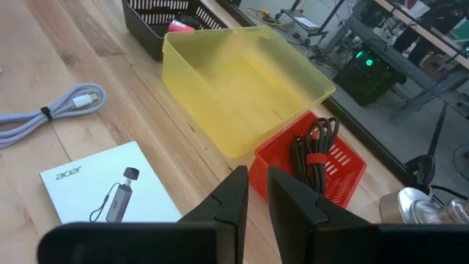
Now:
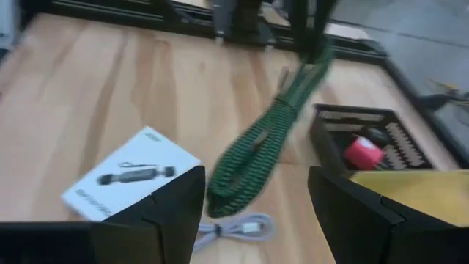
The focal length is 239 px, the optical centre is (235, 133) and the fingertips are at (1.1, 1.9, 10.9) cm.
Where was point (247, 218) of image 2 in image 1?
[74, 92]
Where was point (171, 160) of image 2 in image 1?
out of view
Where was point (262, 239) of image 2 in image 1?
[99, 107]
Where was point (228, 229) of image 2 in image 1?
[57, 107]
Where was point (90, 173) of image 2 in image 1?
out of view
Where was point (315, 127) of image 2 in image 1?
[128, 19]
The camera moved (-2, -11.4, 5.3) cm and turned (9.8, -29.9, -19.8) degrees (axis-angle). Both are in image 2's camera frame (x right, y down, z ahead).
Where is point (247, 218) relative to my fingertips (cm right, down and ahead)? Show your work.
Same point in image 1: (74, 92)
Lens distortion: small
With the camera's turn undone = (74, 92) rotated by (-9.8, 29.9, 19.8) degrees = (230, 113)
Shift in y = 113 - 218 = -105 px
Pixels from centre = 113 - 133 = -20 px
Depth = (focal length · move down - pixels from centre · move ahead) / shift = (239 · (-11.4) - (-20) · 5.3) / (-105) = (-2724.6 - (-106)) / (-105) = -2618.6 / (-105) = 24.9 cm
Right of the camera ≈ 1.3 cm
Down from the camera ≈ 9.0 cm
From the fingertips = (right, down, depth) - fingertips = (1.3, 9.0, 24.9) - (1.1, 1.9, 10.9) = (0.2, 7.1, 14.0) cm
Between the fingers? no
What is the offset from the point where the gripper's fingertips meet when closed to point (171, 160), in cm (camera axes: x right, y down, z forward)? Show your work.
Same point in image 1: out of view, so can't triangulate
Estimated depth ≈ 27.3 cm
Right of the camera = (x - centre x) · depth / focal length = (171 - 235) · 27.3 / 239 = -7.3 cm
Down from the camera = (y - centre y) · depth / focal length = (160 - 133) · 27.3 / 239 = 3.1 cm
From the fingertips = (right, down, depth) - fingertips = (-7.3, 3.1, 27.3) - (1.1, 1.9, 10.9) = (-8.4, 1.2, 16.4) cm
Between the fingers? no
